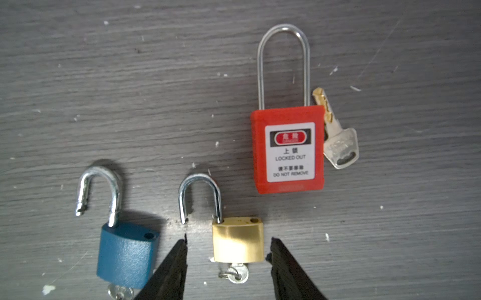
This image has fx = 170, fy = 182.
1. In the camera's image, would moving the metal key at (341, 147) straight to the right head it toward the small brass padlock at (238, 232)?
no
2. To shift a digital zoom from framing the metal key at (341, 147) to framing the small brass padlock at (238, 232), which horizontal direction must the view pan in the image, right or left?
left
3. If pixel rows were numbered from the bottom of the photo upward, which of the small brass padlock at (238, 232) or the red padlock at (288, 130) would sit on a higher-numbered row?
the red padlock
